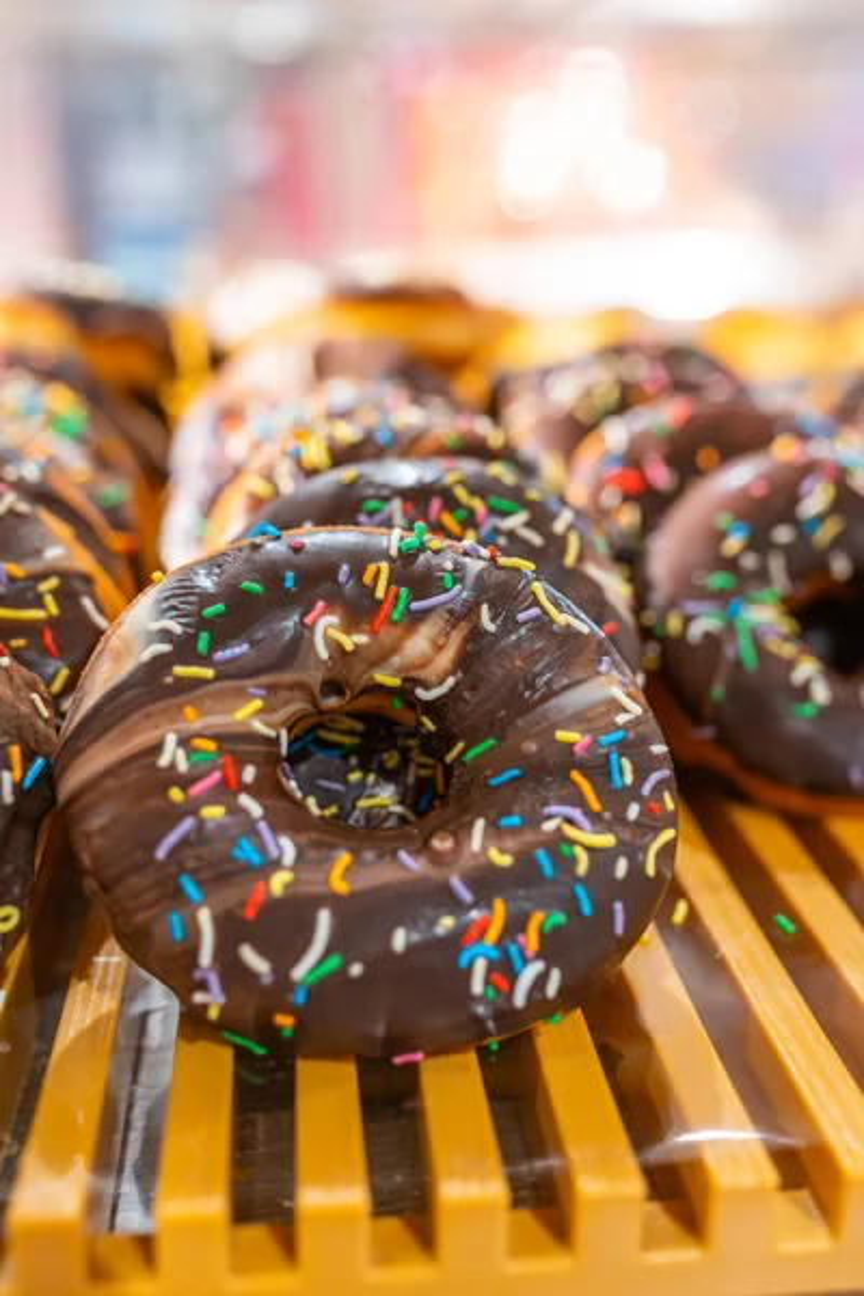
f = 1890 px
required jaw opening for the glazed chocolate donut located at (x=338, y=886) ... 8.9 cm.
